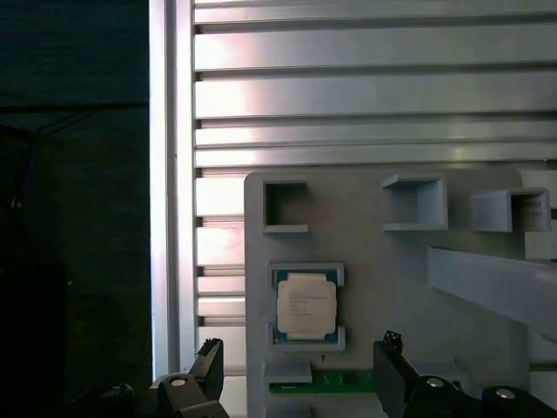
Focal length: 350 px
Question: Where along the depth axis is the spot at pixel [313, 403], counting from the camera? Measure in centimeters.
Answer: 26.5 centimetres

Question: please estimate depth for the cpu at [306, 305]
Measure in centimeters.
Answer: 25.2 centimetres

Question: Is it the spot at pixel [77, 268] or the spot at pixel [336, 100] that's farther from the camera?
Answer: The spot at pixel [77, 268]

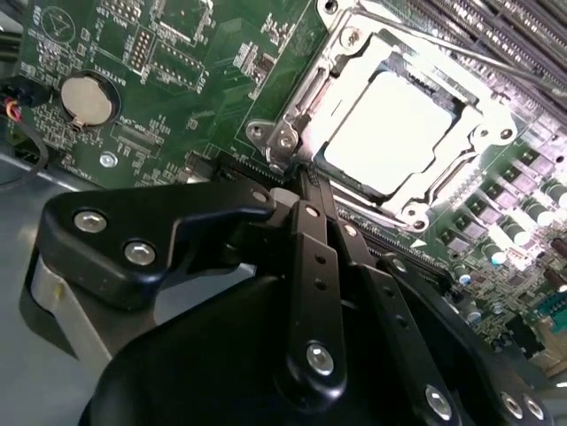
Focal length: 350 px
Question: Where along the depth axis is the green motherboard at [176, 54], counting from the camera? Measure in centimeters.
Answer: 13.8 centimetres

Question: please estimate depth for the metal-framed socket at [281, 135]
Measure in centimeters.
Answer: 14.9 centimetres

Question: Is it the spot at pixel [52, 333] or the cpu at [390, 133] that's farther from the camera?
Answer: The cpu at [390, 133]

